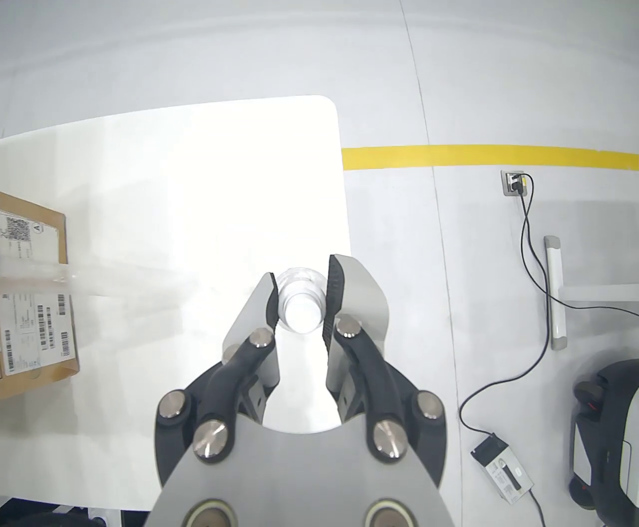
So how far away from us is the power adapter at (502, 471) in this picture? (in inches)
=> Somewhere near 33.4 inches.
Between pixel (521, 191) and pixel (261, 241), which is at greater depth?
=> Pixel (521, 191) is farther.
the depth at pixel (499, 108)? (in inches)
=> Roughly 42.7 inches from the viewpoint.
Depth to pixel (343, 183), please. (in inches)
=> Maybe 13.8 inches.
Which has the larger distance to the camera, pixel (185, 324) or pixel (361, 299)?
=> I'd go with pixel (185, 324).
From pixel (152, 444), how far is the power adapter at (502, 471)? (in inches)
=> The distance is about 47.1 inches.
